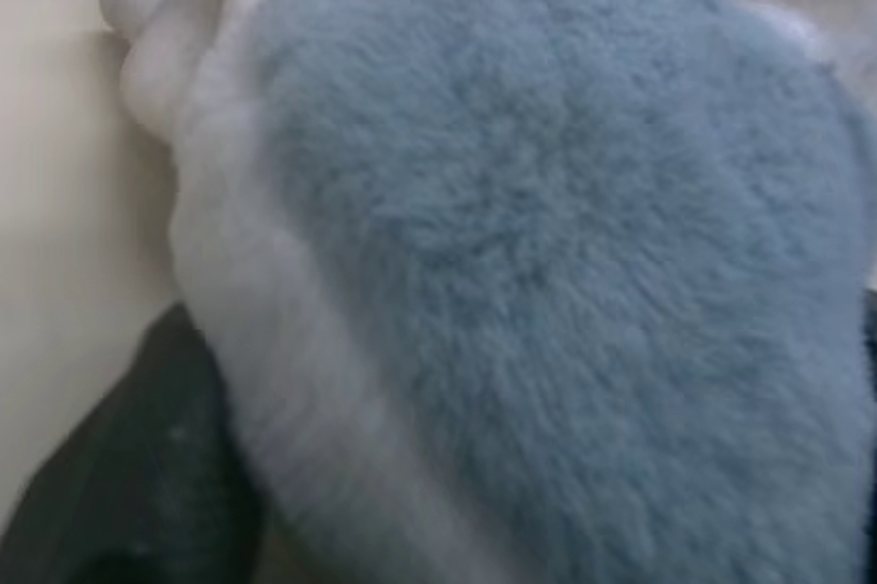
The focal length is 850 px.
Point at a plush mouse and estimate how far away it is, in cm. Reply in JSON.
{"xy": [537, 334], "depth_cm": 6.0}
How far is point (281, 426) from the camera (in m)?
0.066
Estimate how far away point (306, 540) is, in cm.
6.6
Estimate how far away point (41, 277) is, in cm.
11.5
